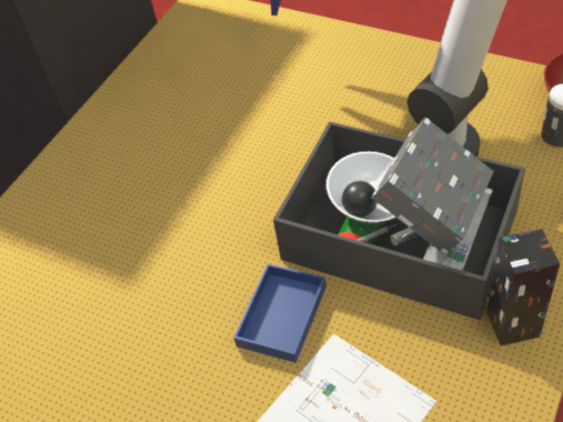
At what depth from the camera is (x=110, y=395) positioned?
52.78 inches

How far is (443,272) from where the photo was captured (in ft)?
4.235

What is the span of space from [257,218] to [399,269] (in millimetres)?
338

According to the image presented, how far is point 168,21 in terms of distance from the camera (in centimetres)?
199.2

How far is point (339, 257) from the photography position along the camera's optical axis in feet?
4.556

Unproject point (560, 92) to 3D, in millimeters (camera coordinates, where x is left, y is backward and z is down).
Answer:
(-540, -1515, -229)

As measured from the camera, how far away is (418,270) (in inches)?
51.85

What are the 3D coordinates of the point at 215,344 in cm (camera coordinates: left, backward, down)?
(11.4, -138.0, 23.3)

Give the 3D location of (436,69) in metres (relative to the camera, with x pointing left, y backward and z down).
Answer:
(-0.280, -1.418, -0.255)

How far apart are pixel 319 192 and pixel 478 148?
328 millimetres

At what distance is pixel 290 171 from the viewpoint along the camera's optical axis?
162.2cm

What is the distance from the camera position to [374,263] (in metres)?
1.357

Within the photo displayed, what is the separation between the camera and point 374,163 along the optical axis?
148.0 cm

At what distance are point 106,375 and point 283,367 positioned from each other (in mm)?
307

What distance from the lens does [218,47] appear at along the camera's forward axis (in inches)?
75.03
